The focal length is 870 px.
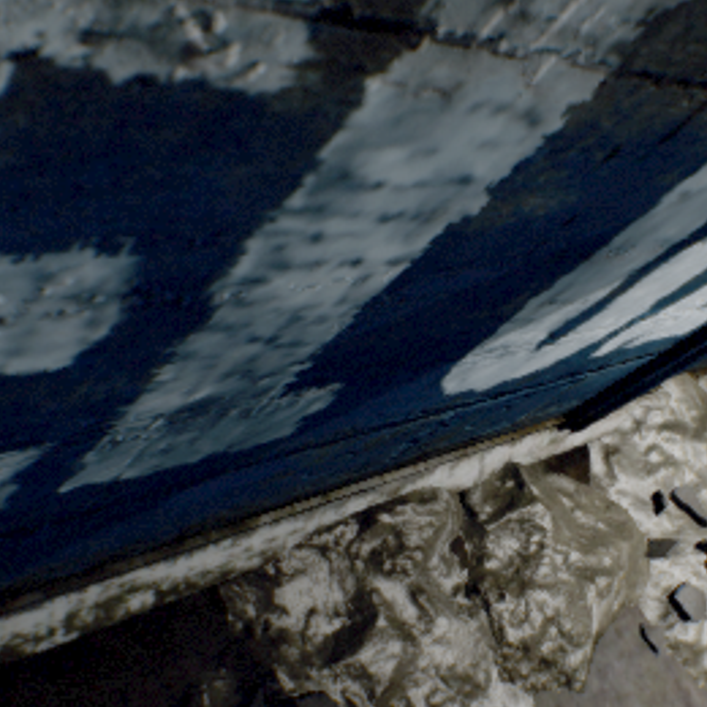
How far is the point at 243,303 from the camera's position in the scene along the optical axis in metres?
0.90

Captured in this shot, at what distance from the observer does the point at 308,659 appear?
2051mm

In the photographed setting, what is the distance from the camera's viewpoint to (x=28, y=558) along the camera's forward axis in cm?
147

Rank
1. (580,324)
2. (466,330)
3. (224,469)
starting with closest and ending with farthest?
(466,330)
(224,469)
(580,324)

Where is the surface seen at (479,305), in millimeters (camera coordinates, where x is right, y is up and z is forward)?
(188, 64, 1244)

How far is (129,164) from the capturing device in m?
0.62

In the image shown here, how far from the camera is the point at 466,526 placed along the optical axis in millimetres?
2551

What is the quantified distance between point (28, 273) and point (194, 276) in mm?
147

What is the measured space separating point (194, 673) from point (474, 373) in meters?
0.94

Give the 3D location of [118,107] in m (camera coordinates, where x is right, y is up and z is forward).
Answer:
(-0.13, 0.14, 0.56)

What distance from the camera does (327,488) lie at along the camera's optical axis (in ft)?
6.84

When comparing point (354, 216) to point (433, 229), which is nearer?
point (354, 216)

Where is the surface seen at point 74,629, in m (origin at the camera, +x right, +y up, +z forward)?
(-0.55, -0.57, 1.82)

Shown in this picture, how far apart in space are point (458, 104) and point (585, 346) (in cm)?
125

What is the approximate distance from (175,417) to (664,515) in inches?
91.2

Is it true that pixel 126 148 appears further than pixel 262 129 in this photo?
No

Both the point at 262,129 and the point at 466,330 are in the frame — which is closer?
the point at 262,129

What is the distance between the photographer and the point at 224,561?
2023 mm

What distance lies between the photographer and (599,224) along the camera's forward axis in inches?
44.7

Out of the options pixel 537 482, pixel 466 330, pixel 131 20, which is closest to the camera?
pixel 131 20

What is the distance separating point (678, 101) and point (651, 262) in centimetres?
59

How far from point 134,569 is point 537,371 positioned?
0.94 metres

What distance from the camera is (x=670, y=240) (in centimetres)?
136
